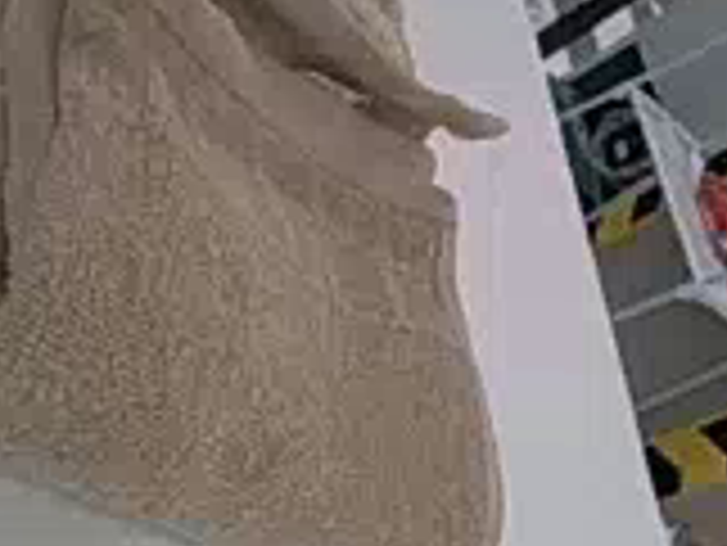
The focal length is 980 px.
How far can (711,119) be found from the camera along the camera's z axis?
97.74 inches

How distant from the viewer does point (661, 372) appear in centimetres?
227.6

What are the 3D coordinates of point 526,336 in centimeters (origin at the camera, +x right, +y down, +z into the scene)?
(7.4, 2.9, 48.0)

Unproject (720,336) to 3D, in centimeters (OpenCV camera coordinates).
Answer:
(74.6, 13.0, 221.4)

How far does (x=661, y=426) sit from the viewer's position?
7.378 feet

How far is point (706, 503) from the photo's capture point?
7.711 feet

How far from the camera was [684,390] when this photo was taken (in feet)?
7.303

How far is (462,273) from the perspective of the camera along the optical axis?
0.465 meters

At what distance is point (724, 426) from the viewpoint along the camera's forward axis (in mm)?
2161

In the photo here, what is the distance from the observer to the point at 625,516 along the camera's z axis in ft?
1.531

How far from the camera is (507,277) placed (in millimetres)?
496

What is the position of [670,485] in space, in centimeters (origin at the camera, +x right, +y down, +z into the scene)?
(64.7, 45.2, 225.1)
